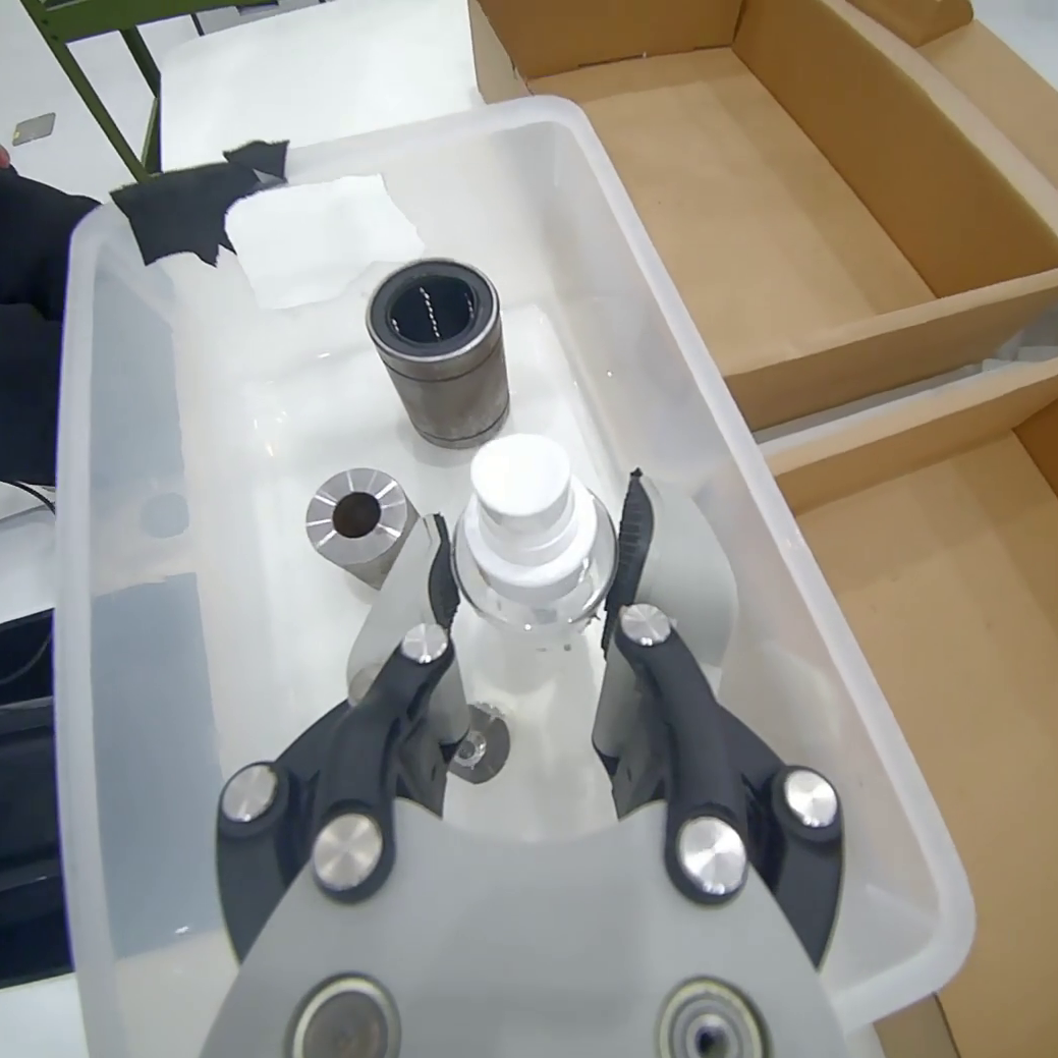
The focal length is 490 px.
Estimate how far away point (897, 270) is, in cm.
27.7
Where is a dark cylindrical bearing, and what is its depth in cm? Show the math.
Pixel: (434, 315)
Endpoints: (427, 259), (448, 447)
Size in pixels = √((448 - 427)² + (447 - 259)²) = 189 px
Physical size ≈ 8.0 cm
Depth = focal length × physical size / size in pixels = 490 × 8.0 / 189 = 20.7 cm
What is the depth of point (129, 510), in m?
0.15
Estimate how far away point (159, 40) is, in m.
1.38
